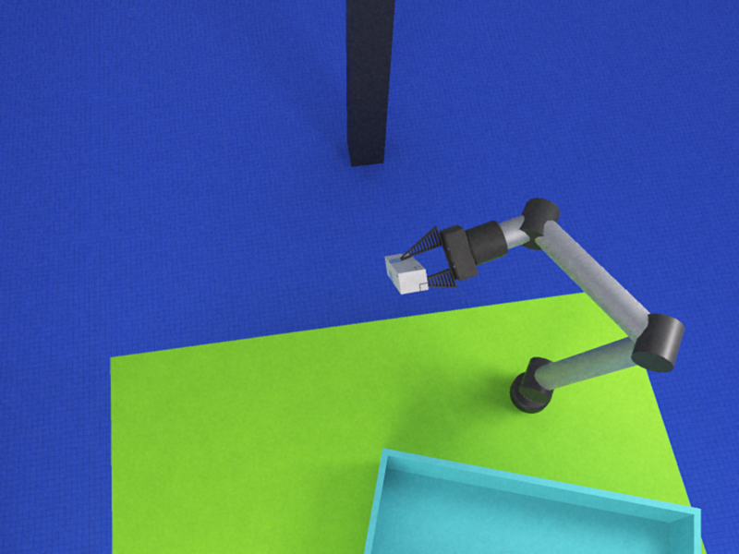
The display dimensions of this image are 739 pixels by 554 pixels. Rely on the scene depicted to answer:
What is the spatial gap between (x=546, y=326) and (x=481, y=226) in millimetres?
433

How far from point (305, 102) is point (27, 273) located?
113.3 centimetres

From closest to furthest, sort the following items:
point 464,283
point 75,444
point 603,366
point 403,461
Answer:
point 603,366 < point 403,461 < point 75,444 < point 464,283

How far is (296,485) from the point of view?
1.513 meters

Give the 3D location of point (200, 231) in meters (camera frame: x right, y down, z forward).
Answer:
(-0.570, -0.155, 2.536)

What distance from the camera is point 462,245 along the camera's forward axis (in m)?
1.327

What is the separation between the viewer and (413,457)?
142.2cm

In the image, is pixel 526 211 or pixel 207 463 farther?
pixel 207 463

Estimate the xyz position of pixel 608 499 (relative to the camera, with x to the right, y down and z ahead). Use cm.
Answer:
(45.0, 42.1, 141.5)

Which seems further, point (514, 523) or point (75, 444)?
point (75, 444)

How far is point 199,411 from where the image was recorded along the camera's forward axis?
1.573 meters

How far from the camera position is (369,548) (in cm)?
135.0

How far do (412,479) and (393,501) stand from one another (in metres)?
0.059

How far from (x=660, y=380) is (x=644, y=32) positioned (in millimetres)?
1441

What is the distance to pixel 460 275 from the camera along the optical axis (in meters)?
1.336

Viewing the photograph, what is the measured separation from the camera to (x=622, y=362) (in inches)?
48.88

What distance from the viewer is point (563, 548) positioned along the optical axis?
1469 mm

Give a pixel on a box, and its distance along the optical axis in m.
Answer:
(406, 273), 1.255 m
